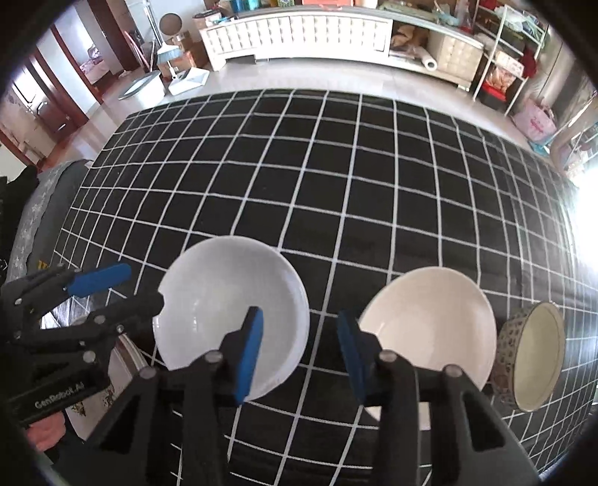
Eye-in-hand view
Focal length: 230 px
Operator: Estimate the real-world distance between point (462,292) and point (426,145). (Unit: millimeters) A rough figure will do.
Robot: about 202 millimetres
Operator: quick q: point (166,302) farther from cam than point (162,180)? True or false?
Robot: false
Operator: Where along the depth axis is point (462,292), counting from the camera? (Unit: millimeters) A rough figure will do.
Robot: about 128 millimetres
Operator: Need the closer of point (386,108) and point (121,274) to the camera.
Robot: point (121,274)
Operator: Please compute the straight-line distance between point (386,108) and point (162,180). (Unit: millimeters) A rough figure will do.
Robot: about 324 millimetres
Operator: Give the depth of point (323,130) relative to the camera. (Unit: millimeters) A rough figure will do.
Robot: about 251 millimetres
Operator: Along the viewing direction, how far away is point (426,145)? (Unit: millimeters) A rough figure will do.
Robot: about 235 millimetres
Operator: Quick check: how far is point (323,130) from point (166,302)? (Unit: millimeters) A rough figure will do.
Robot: about 251 millimetres
